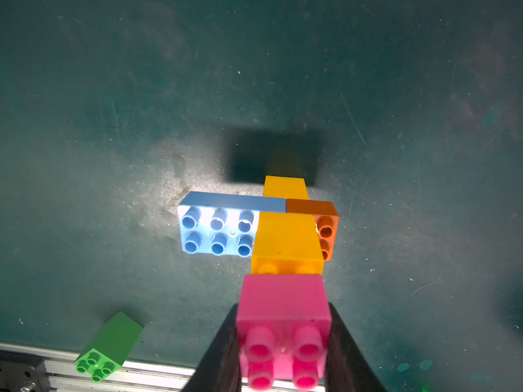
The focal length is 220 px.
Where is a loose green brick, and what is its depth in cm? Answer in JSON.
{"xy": [108, 346], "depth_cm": 21.5}
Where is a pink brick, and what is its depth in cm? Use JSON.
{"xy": [284, 305], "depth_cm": 7.6}
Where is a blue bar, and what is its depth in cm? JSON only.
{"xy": [218, 230], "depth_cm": 12.7}
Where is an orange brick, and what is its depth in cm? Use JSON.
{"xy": [327, 230], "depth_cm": 13.2}
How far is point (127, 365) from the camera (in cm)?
27.4
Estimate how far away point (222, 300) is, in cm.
23.5
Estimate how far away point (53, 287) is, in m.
0.23
